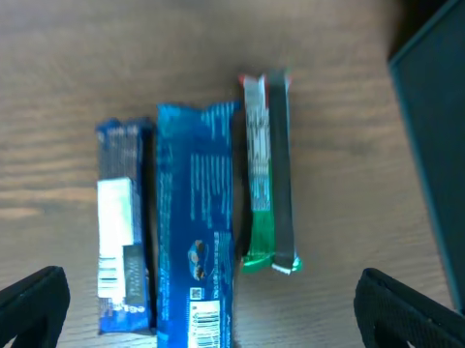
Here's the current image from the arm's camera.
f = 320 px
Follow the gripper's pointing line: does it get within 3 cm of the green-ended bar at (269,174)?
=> nope
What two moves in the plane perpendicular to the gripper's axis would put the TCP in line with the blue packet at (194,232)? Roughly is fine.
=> 1 cm to the left, 3 cm down
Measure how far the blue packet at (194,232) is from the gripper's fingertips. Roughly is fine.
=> 8 cm
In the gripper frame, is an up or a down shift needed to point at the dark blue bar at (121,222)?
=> down
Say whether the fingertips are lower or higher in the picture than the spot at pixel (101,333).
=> higher
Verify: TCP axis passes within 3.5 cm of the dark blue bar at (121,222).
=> nope
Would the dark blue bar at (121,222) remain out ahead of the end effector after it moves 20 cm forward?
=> nope
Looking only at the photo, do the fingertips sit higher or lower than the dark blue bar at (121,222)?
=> lower
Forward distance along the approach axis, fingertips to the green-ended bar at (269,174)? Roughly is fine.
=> 11 cm
